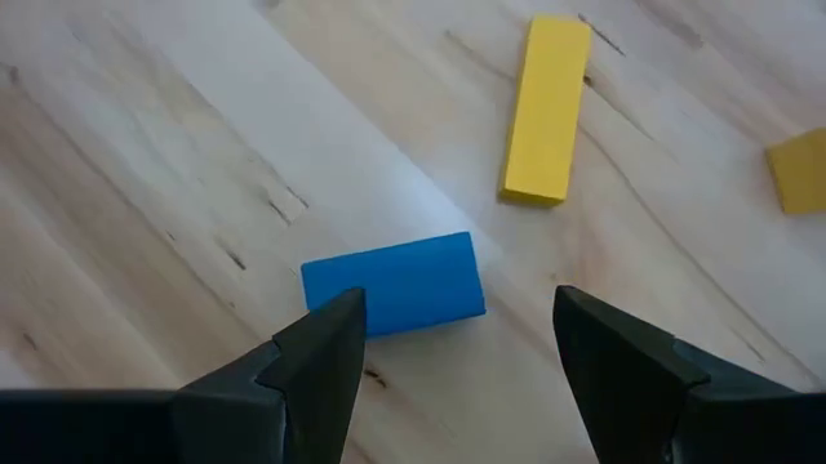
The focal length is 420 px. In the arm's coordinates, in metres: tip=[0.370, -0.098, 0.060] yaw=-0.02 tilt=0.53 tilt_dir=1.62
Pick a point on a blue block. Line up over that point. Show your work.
Blue block: at (417, 276)
Where the gripper would land: (453, 304)
Offset right in the picture ≈ -0.012 m
Offset up in the picture ≈ 0.009 m
Picture right, in the arm's axes = (cos(yaw), sin(yaw)) = (cos(-0.02), sin(-0.02)) = (1.000, -0.020)
Picture up, in the arm's axes = (-sin(yaw), cos(yaw)) = (0.020, 1.000)
Move = offset right * picture right + offset up * picture up = -0.012 * (1.000, -0.020) + 0.009 * (0.020, 1.000) = (-0.012, 0.009) m
Target = tip + move = (0.370, -0.098) + (-0.012, 0.009) = (0.358, -0.089) m
Distance to move = sqrt((-0.012)^2 + 0.009^2) = 0.015 m
Lined up already (within 0.02 m)? 0.015 < 0.02, so yes
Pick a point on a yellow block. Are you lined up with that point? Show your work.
Yellow block: at (543, 130)
Where the gripper would land: (453, 304)
Offset right in the picture ≈ 0.037 m
Offset up in the picture ≈ 0.068 m
Picture right, in the arm's axes = (cos(yaw), sin(yaw)) = (cos(-0.02), sin(-0.02)) = (1.000, -0.020)
Picture up, in the arm's axes = (-sin(yaw), cos(yaw)) = (0.020, 1.000)
Move = offset right * picture right + offset up * picture up = 0.037 * (1.000, -0.020) + 0.068 * (0.020, 1.000) = (0.038, 0.067) m
Target = tip + move = (0.370, -0.098) + (0.038, 0.067) = (0.408, -0.031) m
Distance to move = sqrt(0.038^2 + 0.067^2) = 0.077 m
Lined up (within 0.02 m)? 0.077 >= 0.02, so no
